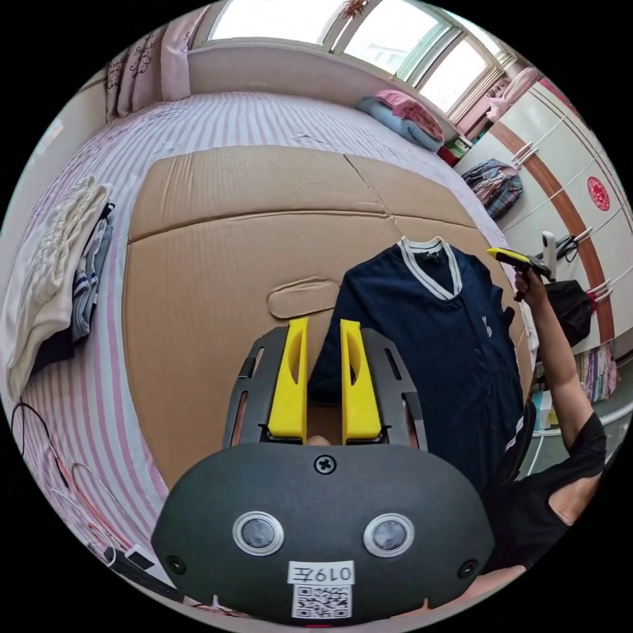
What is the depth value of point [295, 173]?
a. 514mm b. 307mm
b. 307mm

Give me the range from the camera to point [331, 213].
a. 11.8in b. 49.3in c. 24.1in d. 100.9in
a. 11.8in

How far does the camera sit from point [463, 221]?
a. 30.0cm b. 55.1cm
b. 55.1cm

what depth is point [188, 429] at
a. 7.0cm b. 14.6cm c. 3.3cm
b. 14.6cm

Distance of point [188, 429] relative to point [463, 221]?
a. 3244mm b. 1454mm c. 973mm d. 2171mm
c. 973mm

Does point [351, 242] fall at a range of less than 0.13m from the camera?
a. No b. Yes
a. No

